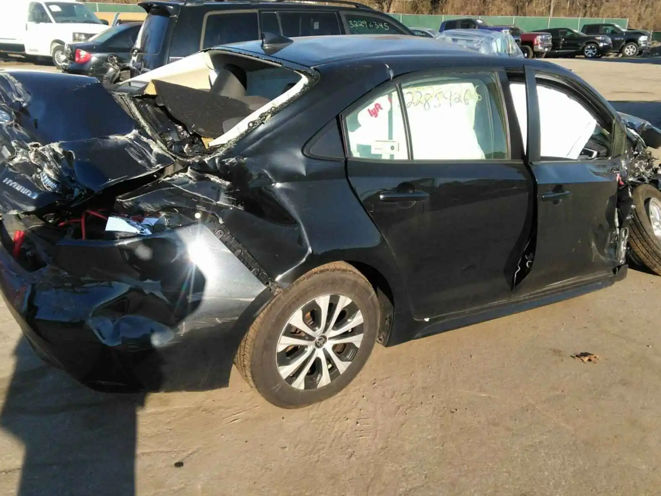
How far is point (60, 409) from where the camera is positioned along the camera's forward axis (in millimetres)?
3130

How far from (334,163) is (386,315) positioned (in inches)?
35.8

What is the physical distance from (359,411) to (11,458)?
5.49 ft

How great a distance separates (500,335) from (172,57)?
16.5 ft

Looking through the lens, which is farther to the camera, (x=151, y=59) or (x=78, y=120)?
(x=151, y=59)

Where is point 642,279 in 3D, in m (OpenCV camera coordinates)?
(2.54, 0.25, 5.07)

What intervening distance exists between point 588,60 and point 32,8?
2547 centimetres

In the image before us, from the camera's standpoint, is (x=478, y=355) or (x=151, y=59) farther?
(x=151, y=59)

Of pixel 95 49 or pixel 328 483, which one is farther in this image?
pixel 95 49

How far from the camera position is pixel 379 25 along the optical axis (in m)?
8.89

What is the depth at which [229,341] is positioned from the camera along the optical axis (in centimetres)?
278

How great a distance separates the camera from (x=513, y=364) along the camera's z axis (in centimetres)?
377

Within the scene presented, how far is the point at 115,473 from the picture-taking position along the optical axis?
2.73 metres

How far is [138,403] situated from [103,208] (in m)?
1.11

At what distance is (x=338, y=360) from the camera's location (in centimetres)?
321

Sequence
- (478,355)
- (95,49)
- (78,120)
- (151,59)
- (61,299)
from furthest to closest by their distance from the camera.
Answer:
(95,49), (151,59), (478,355), (78,120), (61,299)

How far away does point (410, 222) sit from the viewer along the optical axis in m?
3.20

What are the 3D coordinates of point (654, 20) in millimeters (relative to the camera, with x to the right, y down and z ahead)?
(25467, -17831, 48850)

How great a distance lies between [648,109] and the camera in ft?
45.8

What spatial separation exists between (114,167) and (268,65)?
4.03 ft

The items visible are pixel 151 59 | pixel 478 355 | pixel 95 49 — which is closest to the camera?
pixel 478 355

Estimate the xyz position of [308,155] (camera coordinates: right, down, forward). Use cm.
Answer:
(-10, -44, 295)

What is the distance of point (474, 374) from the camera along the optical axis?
11.9ft
